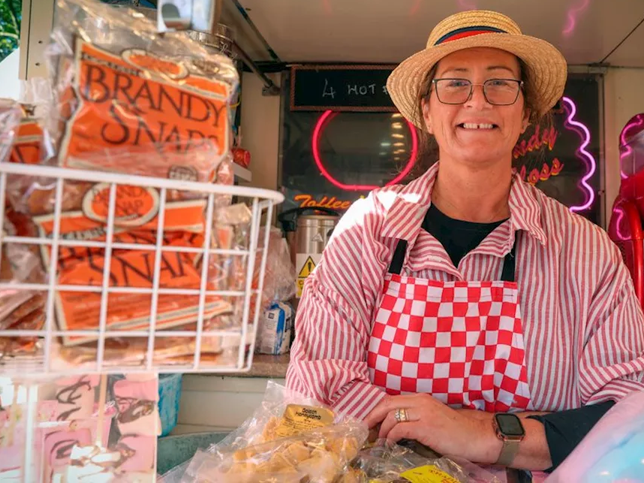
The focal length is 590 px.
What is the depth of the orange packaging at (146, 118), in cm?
45.0
